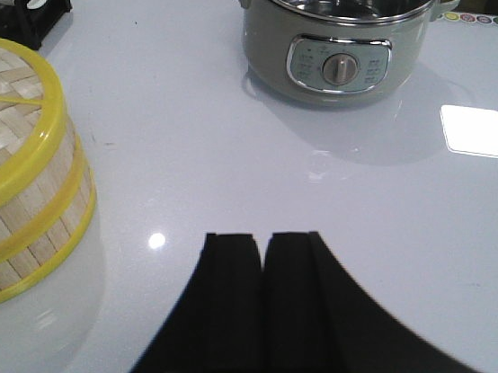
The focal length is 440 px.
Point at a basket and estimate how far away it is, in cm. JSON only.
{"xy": [33, 186], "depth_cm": 35.7}
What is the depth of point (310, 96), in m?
0.562
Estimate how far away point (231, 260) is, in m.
0.100
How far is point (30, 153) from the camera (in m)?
0.345
